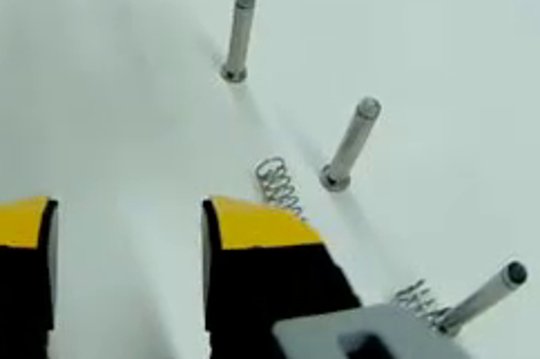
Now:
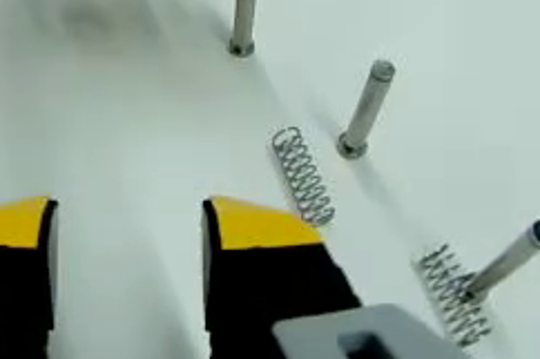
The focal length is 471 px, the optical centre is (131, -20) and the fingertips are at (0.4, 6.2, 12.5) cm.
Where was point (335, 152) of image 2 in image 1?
[318, 184]
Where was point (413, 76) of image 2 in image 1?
[399, 112]
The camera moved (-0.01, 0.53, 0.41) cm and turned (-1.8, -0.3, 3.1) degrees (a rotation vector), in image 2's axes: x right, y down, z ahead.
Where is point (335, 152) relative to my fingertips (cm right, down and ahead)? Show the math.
Match in image 1: (318, 184)
Lens distortion: too large to triangulate
Estimated depth ≈ 21.3 cm
Right of the camera ≈ 10.4 cm
Down from the camera ≈ 8.8 cm
From the fingertips = (right, down, depth) - fingertips = (10.4, 8.8, 21.3) - (0.4, 6.2, 12.5) = (10.0, 2.6, 8.8) cm
Between the fingers? no
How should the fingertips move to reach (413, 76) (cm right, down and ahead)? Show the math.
Match in image 1: (399, 112)
Lens distortion: too large to triangulate
Estimated depth ≈ 24.8 cm
Right of the camera ≈ 17.4 cm
Down from the camera ≈ 5.9 cm
From the fingertips = (right, down, depth) - fingertips = (17.4, 5.9, 24.8) - (0.4, 6.2, 12.5) = (17.0, -0.3, 12.3) cm
Between the fingers? no
